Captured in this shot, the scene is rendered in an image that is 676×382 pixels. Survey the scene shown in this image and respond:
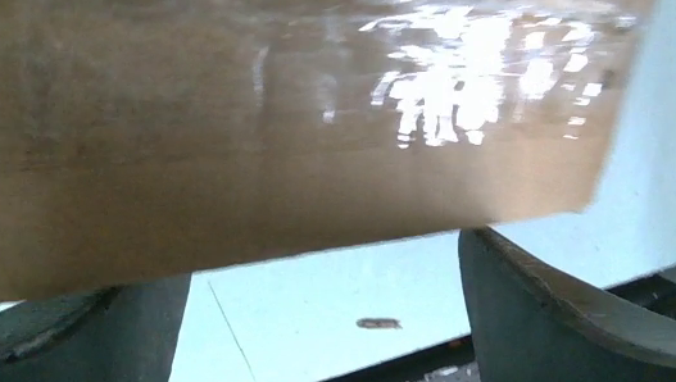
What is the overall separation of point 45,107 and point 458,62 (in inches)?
2.71

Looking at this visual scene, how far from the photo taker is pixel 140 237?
8.9 cm

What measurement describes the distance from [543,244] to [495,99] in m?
0.251

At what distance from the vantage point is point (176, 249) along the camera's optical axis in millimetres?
92

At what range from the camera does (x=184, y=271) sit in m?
0.095

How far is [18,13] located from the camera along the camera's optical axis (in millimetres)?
70

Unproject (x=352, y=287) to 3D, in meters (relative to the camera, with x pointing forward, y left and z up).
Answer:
(0.274, -0.007, -0.047)

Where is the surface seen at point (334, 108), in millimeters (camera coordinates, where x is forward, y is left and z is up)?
(94, 1, 14)

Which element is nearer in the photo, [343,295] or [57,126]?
[57,126]

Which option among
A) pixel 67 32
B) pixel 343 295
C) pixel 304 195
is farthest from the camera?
pixel 343 295

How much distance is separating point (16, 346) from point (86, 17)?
0.044 metres

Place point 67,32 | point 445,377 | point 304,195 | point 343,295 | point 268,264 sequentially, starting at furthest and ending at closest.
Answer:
1. point 445,377
2. point 343,295
3. point 268,264
4. point 304,195
5. point 67,32

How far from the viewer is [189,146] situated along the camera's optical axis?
0.283 ft

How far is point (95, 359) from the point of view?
0.089m

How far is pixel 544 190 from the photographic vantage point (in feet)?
0.413

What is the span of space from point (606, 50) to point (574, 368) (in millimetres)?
69

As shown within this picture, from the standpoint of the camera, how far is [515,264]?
0.110 metres

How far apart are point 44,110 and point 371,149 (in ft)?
0.175

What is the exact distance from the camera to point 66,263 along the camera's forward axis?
8.6 centimetres

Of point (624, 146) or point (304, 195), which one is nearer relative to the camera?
point (304, 195)

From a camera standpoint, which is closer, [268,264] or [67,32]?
[67,32]

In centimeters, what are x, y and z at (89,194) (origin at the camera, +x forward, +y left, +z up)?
(8.3, 3.8, 0.0)
